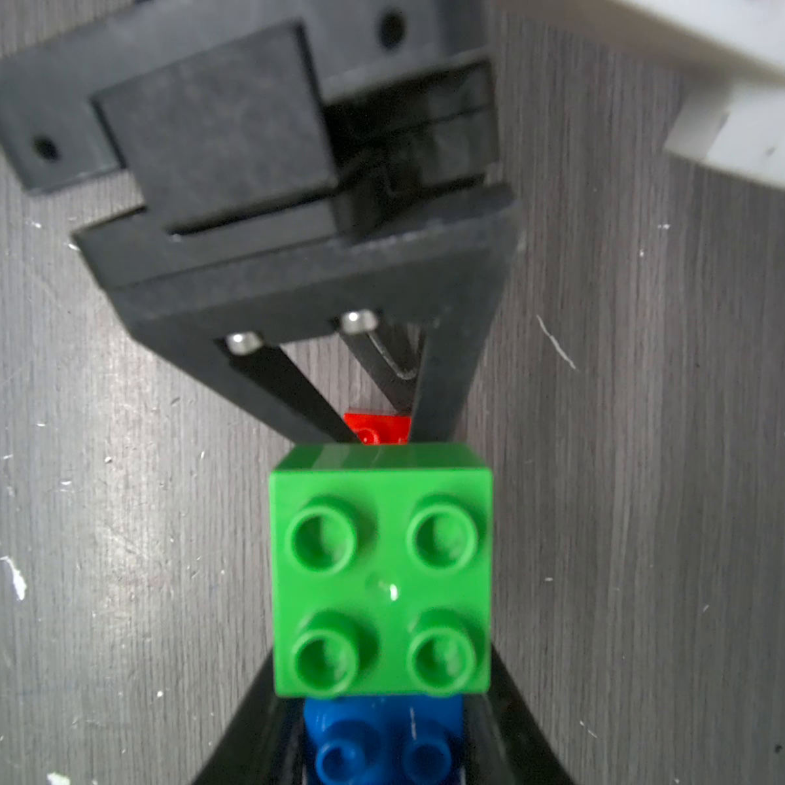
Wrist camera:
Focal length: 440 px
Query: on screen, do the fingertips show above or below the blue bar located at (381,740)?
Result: Above
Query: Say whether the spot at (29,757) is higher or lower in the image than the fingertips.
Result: Lower
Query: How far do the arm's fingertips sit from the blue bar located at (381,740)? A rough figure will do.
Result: 2 centimeters
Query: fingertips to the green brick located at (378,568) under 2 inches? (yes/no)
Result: Yes
